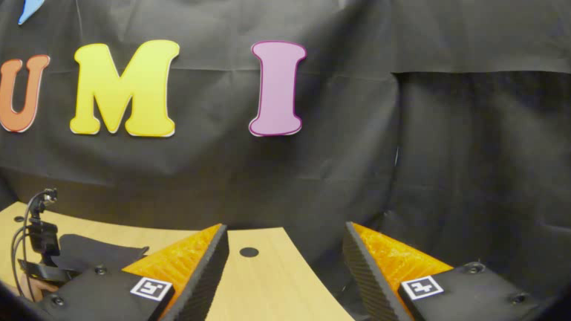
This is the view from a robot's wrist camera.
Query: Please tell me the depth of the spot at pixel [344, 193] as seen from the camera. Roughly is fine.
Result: 83 cm
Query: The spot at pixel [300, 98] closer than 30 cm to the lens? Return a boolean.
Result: False
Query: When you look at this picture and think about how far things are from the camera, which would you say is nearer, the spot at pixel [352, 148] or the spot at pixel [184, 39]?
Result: The spot at pixel [184, 39]
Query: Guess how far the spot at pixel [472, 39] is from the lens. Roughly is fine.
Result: 46 cm
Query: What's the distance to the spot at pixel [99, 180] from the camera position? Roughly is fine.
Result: 57 cm
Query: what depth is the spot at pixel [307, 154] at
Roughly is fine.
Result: 76 cm
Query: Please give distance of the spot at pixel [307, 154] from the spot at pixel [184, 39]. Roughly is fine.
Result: 56 cm
